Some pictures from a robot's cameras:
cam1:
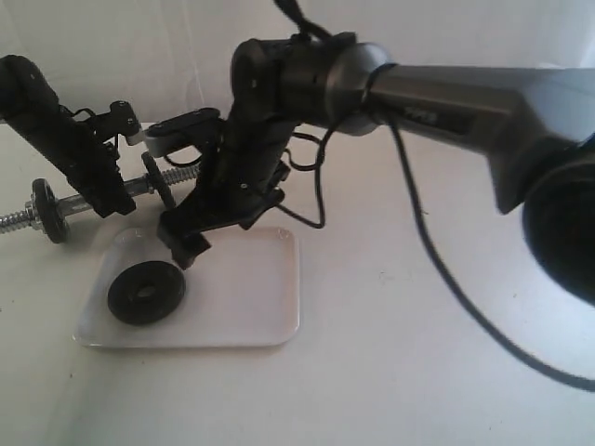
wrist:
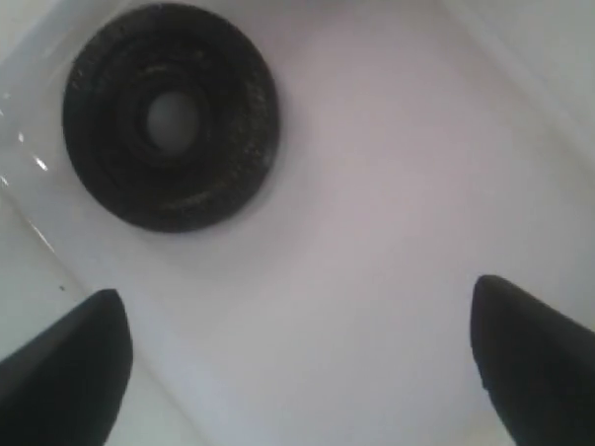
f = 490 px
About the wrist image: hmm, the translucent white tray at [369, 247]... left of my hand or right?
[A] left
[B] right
B
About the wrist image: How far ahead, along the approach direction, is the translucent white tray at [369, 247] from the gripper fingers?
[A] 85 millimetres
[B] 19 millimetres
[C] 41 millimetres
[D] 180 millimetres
A
